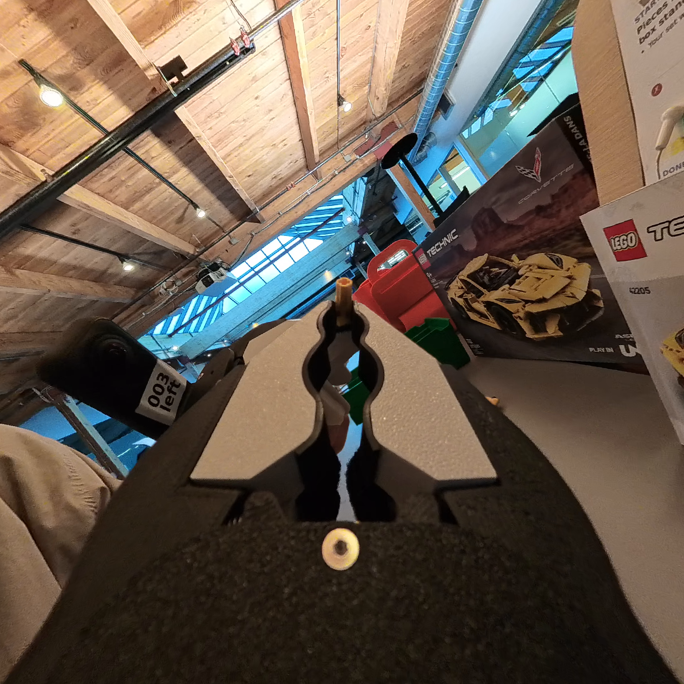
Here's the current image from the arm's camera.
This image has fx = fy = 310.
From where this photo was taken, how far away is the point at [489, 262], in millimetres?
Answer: 437 millimetres
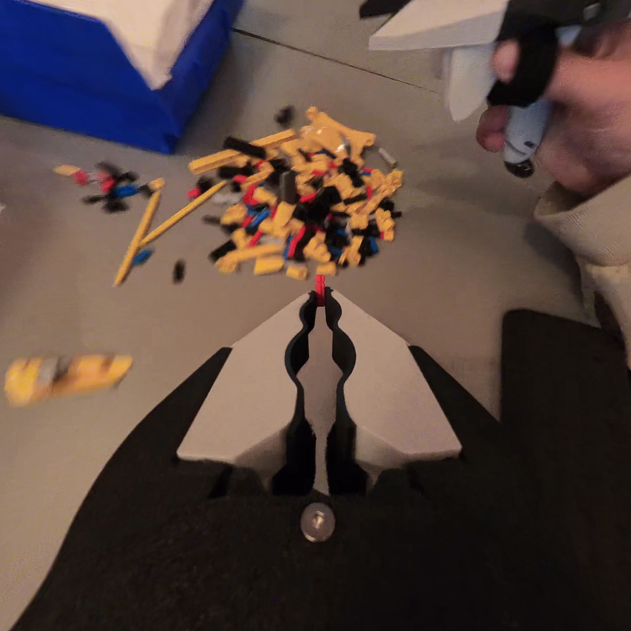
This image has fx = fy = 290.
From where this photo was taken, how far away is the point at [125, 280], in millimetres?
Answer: 227 millimetres
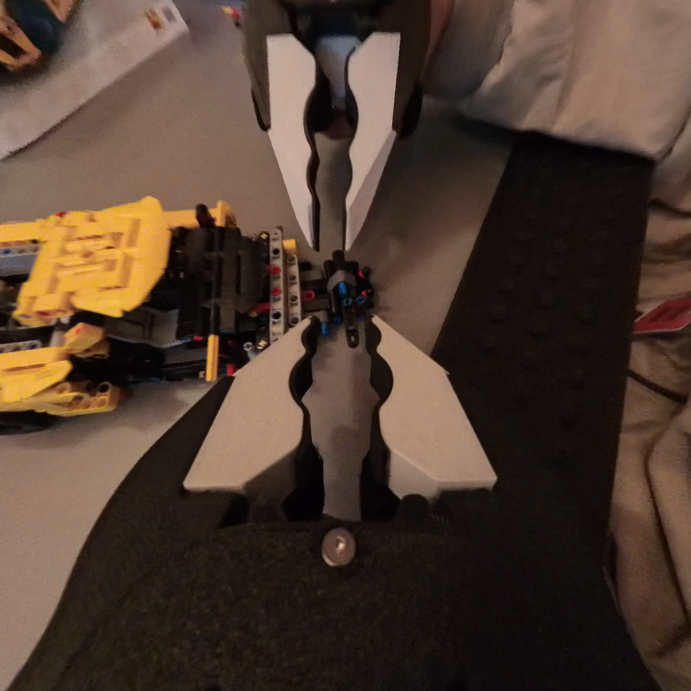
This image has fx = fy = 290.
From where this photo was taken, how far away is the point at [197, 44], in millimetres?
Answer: 345 millimetres
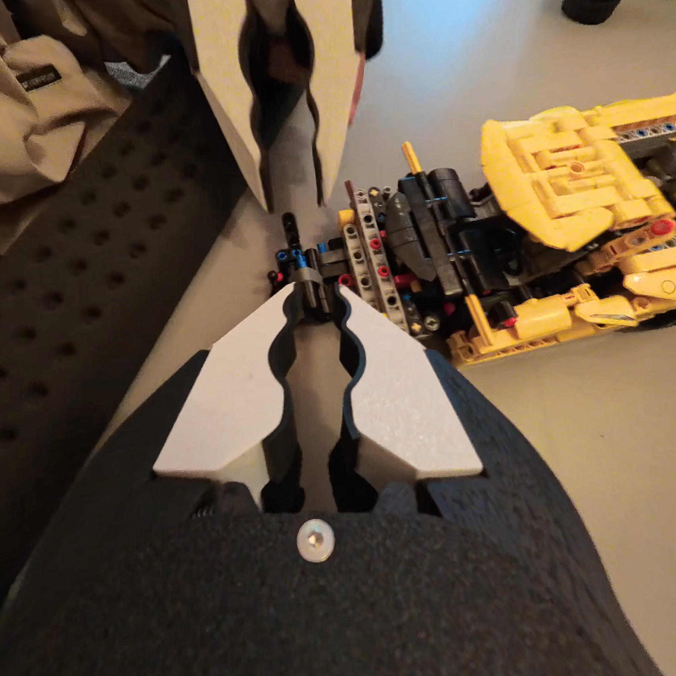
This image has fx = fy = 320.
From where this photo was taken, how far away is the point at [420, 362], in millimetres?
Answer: 92 millimetres
